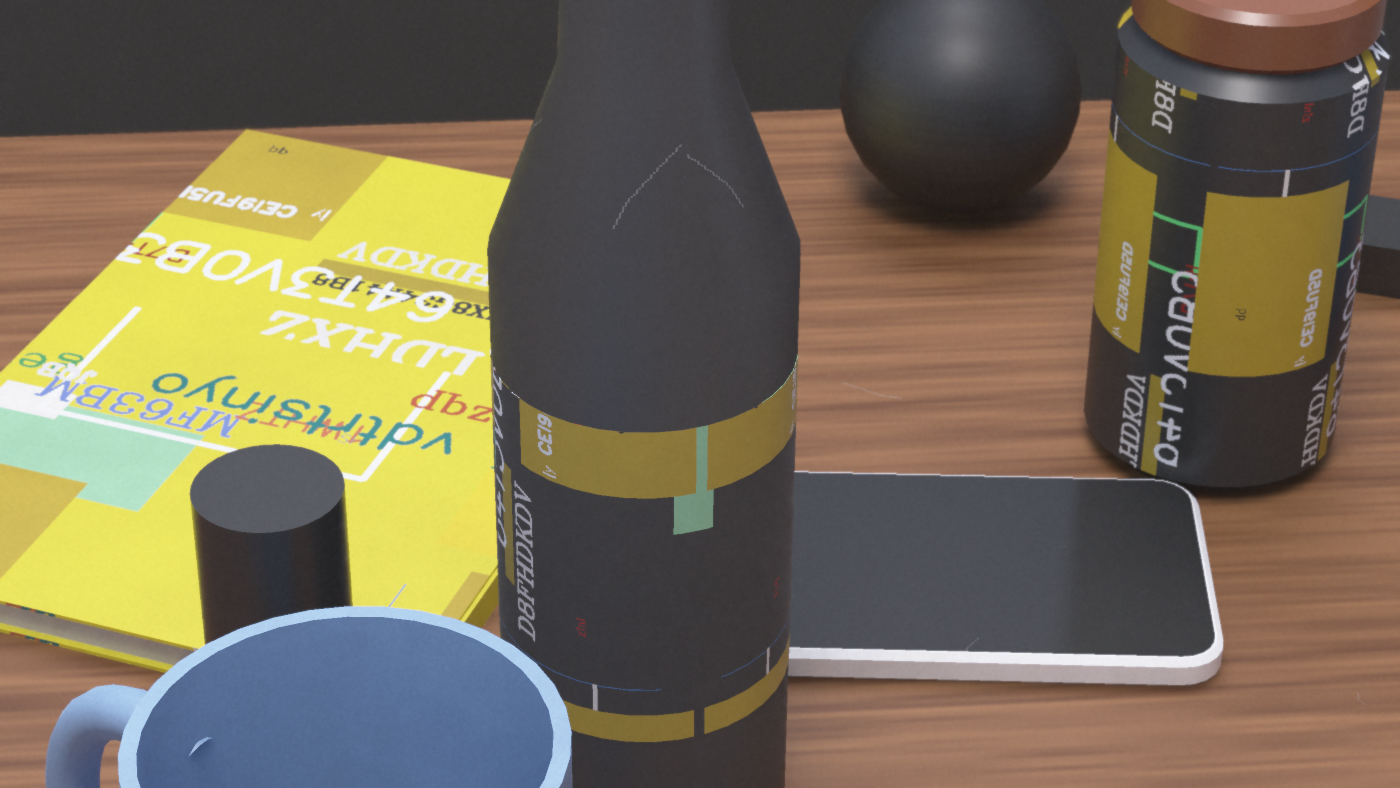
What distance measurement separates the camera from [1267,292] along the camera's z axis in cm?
72.9

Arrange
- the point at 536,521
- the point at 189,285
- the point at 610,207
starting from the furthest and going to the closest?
the point at 189,285 → the point at 536,521 → the point at 610,207

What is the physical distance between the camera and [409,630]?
1.811ft

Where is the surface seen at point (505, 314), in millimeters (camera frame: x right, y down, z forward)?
(-37, -15, 587)

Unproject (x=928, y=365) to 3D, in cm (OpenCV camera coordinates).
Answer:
(6.0, -0.7, 81.5)

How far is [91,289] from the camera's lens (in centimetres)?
82.5

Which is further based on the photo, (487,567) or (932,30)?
(932,30)

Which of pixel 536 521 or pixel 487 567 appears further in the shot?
pixel 487 567

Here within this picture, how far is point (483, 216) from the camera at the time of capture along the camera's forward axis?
0.859m

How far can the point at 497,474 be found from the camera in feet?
2.020

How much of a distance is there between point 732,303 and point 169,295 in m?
0.288

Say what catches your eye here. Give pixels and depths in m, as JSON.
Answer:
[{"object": "phone", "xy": [1000, 580], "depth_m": 0.724}]

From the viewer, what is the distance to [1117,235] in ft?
2.439

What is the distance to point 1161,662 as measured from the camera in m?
0.700

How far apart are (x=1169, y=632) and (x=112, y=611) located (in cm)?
24.0

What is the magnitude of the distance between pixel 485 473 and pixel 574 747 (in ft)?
0.455

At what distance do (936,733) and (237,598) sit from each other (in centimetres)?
16.2

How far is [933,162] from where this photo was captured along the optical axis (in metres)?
0.846
